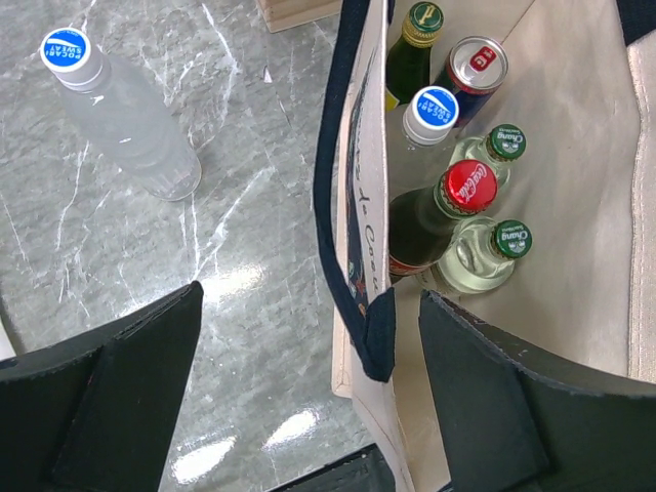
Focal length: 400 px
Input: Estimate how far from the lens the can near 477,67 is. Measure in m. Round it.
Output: Around 0.34 m
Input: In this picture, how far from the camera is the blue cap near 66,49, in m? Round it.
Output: Around 0.24 m
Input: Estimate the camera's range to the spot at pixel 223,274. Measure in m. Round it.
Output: Around 0.42 m
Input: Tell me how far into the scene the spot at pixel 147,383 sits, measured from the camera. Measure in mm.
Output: Around 104 mm
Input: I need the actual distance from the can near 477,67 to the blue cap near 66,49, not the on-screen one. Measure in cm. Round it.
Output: Around 30 cm
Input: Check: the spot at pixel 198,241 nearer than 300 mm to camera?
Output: No
